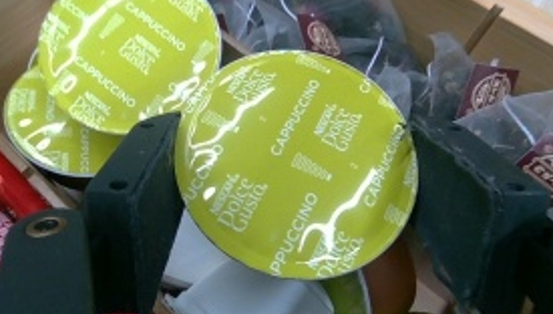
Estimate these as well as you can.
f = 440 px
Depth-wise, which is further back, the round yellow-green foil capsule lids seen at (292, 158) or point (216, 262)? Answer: point (216, 262)
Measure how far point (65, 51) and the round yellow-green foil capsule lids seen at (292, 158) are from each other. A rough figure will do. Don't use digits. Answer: eighty-one millimetres
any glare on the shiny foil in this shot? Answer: Yes, there are bright white reflections on the foil.
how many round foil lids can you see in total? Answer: Three round foil lids are visible.
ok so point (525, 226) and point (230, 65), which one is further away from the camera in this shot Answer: point (230, 65)
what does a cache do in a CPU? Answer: It keeps recently or frequently used data close to the processor so it can be accessed faster than from main memory.
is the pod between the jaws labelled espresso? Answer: No, the lettering on it says cappuccino.
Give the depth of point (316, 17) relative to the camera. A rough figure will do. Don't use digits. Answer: one hundred sixty millimetres
